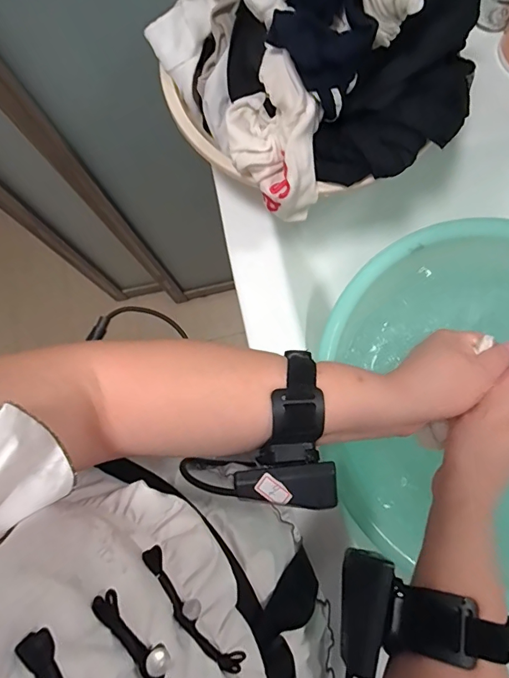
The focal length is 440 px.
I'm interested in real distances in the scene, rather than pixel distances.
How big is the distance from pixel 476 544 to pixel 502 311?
328mm

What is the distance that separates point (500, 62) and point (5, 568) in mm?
673

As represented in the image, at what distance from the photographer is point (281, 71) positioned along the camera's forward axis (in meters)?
0.348

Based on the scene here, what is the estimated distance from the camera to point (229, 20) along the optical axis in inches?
15.97

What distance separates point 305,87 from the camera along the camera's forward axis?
1.127 ft

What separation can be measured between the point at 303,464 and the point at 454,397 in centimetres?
11.8

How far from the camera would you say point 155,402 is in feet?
0.925

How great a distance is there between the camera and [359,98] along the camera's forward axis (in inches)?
14.67

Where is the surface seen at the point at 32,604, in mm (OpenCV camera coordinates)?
(-82, 99, 176)

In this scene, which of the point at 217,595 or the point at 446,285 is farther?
the point at 446,285

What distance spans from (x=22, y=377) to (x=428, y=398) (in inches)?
10.01

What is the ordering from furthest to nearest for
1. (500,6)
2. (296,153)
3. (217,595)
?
1. (500,6)
2. (296,153)
3. (217,595)

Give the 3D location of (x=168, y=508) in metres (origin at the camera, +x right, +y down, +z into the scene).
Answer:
(-0.055, 0.110, 0.296)

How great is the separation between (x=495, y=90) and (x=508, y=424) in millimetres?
435

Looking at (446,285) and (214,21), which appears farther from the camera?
(446,285)

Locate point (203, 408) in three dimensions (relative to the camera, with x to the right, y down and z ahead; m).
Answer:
(-0.031, 0.044, 0.287)

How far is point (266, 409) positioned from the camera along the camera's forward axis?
0.954 feet

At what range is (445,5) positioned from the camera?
13.44 inches

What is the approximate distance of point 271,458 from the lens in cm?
30.6

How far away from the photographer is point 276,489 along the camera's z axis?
301 mm

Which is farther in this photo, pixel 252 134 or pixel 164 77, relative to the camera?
pixel 164 77

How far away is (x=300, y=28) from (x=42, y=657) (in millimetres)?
387

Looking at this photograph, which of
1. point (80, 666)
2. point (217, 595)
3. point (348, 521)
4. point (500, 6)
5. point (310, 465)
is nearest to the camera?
point (80, 666)
